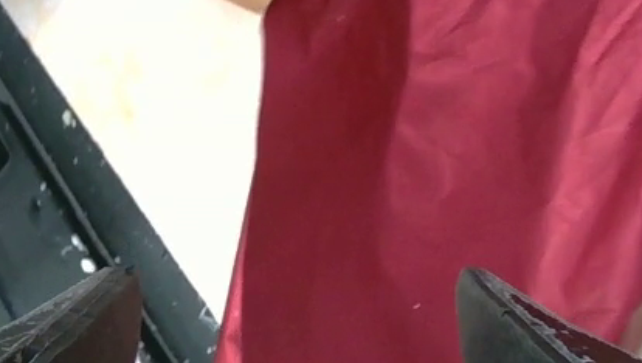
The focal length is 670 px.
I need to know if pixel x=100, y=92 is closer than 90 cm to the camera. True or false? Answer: True
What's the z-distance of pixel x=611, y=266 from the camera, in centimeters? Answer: 20.1 cm
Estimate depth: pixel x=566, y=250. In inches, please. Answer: 8.3 in
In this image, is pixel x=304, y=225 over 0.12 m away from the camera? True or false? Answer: True
